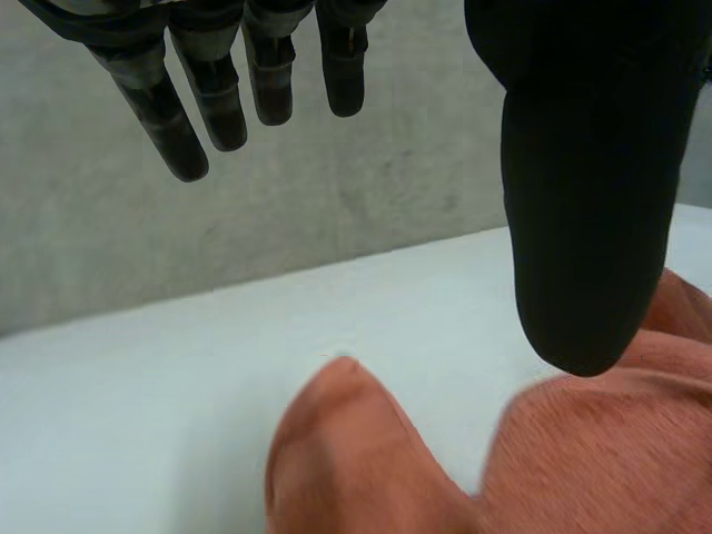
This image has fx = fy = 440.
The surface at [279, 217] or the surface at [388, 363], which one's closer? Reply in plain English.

The surface at [388, 363] sits closer.

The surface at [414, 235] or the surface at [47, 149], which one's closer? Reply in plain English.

The surface at [47, 149] sits closer.

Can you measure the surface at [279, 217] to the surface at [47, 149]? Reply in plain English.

approx 13.2 in

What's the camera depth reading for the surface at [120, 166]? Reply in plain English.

I'd estimate 24.9 in.

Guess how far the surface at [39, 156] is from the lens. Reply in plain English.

That's 23.7 in.

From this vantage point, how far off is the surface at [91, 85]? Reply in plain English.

Maybe 23.5 in.

